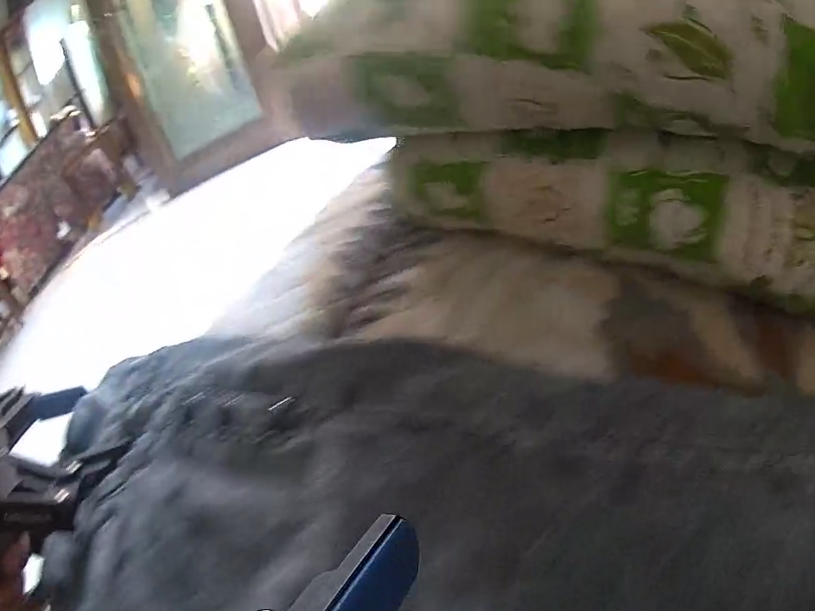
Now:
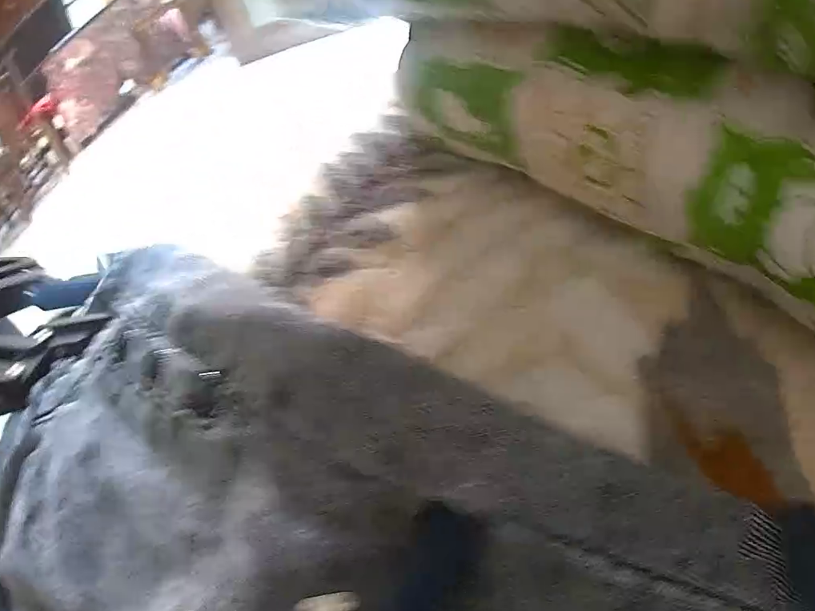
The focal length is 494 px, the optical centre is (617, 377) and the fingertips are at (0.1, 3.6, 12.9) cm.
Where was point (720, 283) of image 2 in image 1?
[637, 272]
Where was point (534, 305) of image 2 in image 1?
[523, 308]
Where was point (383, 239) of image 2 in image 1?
[403, 292]
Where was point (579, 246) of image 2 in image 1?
[542, 269]
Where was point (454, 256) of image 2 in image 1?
[459, 292]
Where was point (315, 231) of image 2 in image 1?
[348, 298]
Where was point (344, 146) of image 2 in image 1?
[342, 239]
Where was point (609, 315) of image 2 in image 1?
[572, 302]
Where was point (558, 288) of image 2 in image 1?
[535, 295]
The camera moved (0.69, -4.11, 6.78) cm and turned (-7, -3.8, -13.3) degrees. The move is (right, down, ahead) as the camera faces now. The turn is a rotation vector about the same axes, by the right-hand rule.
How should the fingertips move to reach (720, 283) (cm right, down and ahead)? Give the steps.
In image 1: (637, 272)
Lens distortion: small
Without the rotation = (637, 272) rotated by (7, 3.8, 13.3) degrees = (703, 218)
Shift in y = 218 - 283 = -65 px
Pixels from centre = 218 - 377 = -159 px
Depth = (focal length × move down - pixels from centre × move ahead) / shift = (494 × (-4.11) - (-159) × 6.78) / (-65) = (-2030.34 - (-1078.02)) / (-65) = -952.32 / (-65) = 14.7 cm
Right of the camera = (x - centre x) × depth / focal length = (720 - 617) × 14.7 / 494 = 3.1 cm
Down from the camera = (y - centre y) × depth / focal length = (283 - 377) × 14.7 / 494 = -2.8 cm
Offset = (right, down, depth) - fingertips = (3.1, -2.8, 14.7) - (0.1, 3.6, 12.9) = (3.0, -6.4, 1.8) cm
Between the fingers? no
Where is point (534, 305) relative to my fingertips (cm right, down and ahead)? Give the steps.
In image 1: (523, 308)
Lens distortion: small
Without the rotation = (523, 308) rotated by (7, 3.8, 13.3) degrees = (580, 230)
Shift in y = 230 - 305 = -75 px
Pixels from centre = 230 - 377 = -147 px
Depth = (focal length × move down - pixels from centre × move ahead) / shift = (494 × (-4.11) - (-147) × 6.78) / (-75) = (-2030.34 - (-996.66)) / (-75) = -1033.68 / (-75) = 13.8 cm
Right of the camera = (x - centre x) × depth / focal length = (534 - 617) × 13.8 / 494 = -2.3 cm
Down from the camera = (y - centre y) × depth / focal length = (305 - 377) × 13.8 / 494 = -2.0 cm
Offset = (right, down, depth) - fingertips = (-2.3, -2.0, 13.8) - (0.1, 3.6, 12.9) = (-2.4, -5.6, 0.9) cm
Between the fingers? no
